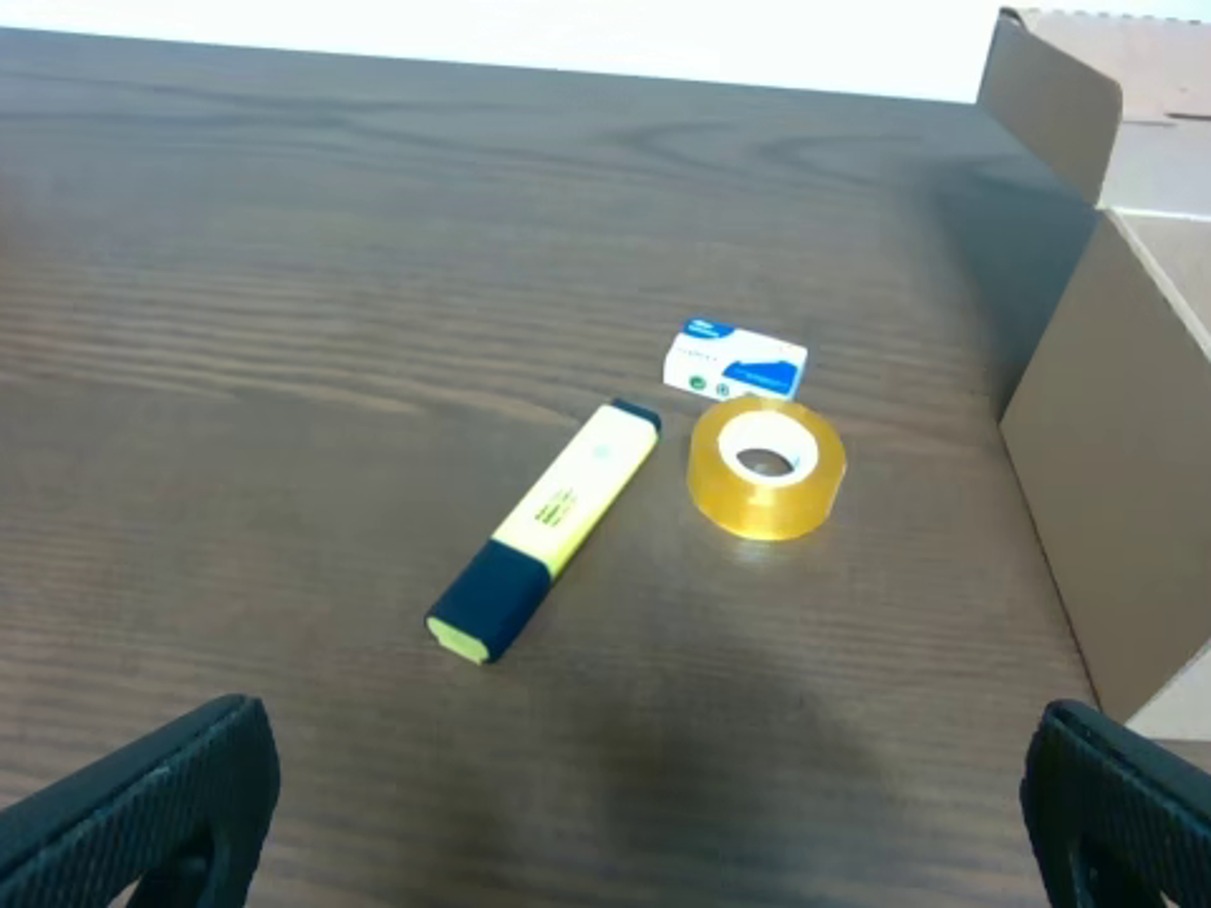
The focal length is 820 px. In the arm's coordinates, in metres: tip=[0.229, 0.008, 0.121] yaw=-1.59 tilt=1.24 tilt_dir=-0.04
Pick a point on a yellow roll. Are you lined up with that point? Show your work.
Yellow roll: pixel (770, 508)
Going straight down, the gripper lands: below the picture
Gap right in the picture ~ 0.050 m
Gap up in the picture ~ 0.143 m
Picture right, in the arm's axes = (cos(yaw), sin(yaw)) = (cos(-1.59), sin(-1.59)) = (-0.019, -1.000)
Picture up, in the arm's axes = (-sin(yaw), cos(yaw)) = (1.000, -0.019)
Move = gap right * picture right + gap up * picture up = 0.050 * (-0.019, -1.000) + 0.143 * (1.000, -0.019) = (0.142, -0.053) m
Target = tip + move = (0.229, 0.008) + (0.142, -0.053) = (0.371, -0.045) m
Distance to move = sqrt(0.142**2 + (-0.053)**2) = 0.152 m
Lined up (within 0.02 m)? 0.152 >= 0.02, so no
